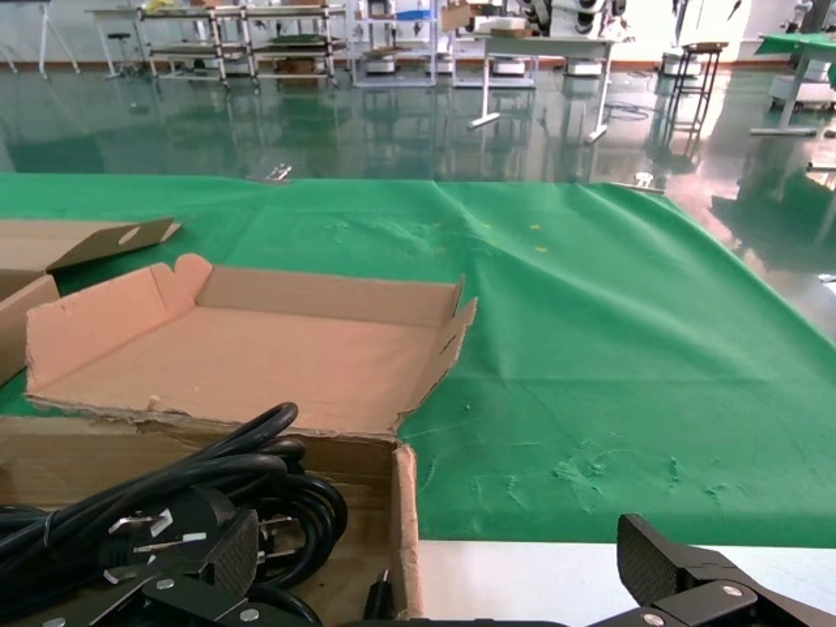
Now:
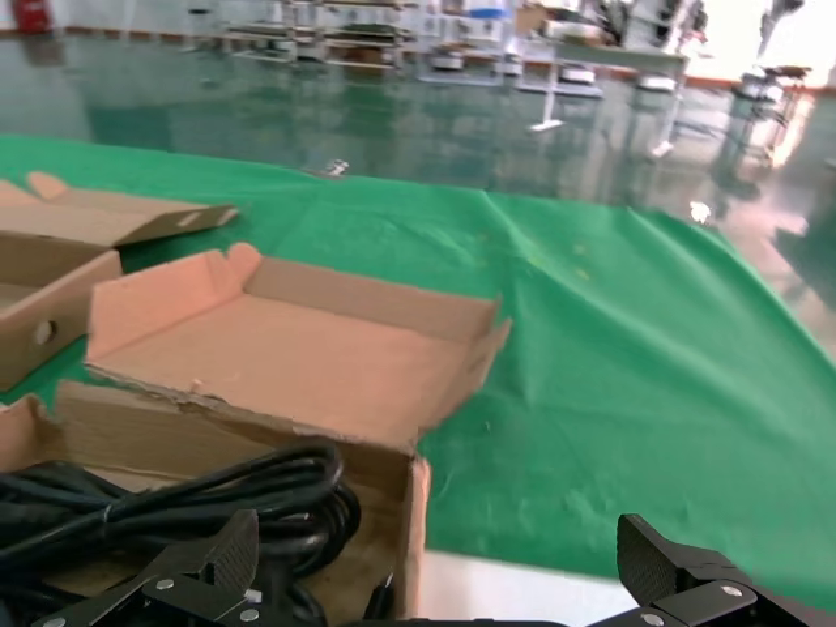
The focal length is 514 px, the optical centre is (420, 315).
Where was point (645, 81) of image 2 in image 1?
[574, 68]
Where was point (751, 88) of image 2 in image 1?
[672, 66]
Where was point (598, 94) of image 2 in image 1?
[531, 85]
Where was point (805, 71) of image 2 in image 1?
[720, 46]
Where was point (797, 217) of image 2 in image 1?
[731, 184]
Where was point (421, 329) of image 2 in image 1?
[386, 320]
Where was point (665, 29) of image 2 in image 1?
[587, 15]
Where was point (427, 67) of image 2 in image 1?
[361, 73]
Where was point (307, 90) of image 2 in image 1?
[242, 106]
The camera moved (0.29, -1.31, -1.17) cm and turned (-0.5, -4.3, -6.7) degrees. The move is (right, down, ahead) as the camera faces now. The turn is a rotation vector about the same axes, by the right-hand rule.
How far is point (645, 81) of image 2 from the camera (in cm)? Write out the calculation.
Same point in image 1: (574, 68)
Lens distortion: small
With the camera's turn undone = (574, 68) rotated by (0.5, 4.3, 6.7) degrees = (647, 78)
Disparity in y = 78 - 81 = -3 px, too small to triangulate
Depth ≈ 443.7 cm
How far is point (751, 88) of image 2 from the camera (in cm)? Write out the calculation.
Same point in image 1: (672, 66)
Lens distortion: small
With the camera's turn undone = (672, 66) rotated by (0.5, 4.3, 6.7) degrees = (752, 84)
Disparity in y = 84 - 88 = -4 px, too small to triangulate
Depth ≈ 419.9 cm
